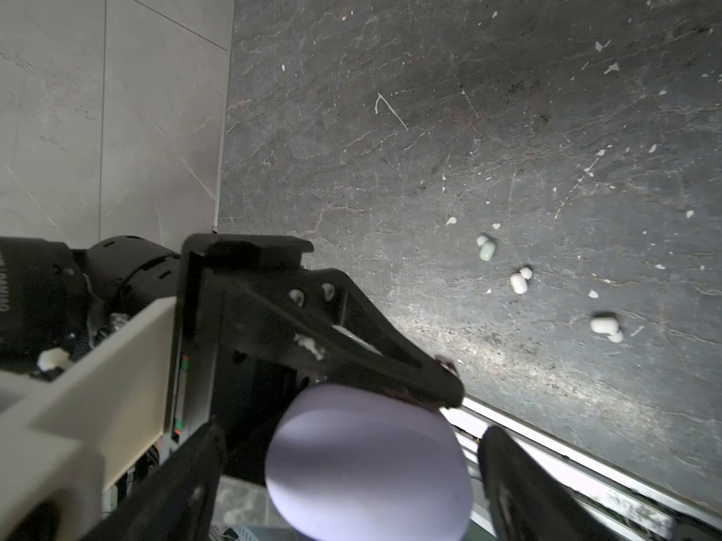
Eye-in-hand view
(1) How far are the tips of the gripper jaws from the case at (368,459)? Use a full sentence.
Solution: Measured from the fingertips, the case at (368,459) is 0.3 inches away.
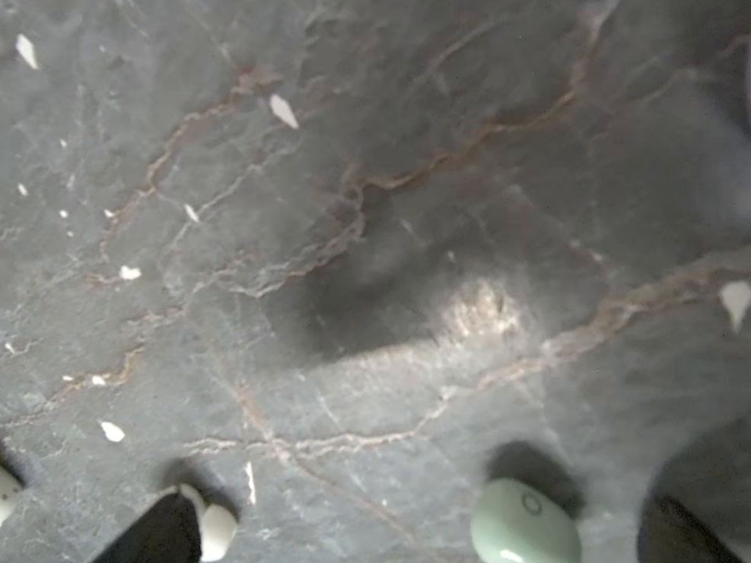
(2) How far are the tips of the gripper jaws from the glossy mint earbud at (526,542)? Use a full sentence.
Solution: Measured from the fingertips, the glossy mint earbud at (526,542) is 0.8 inches away.
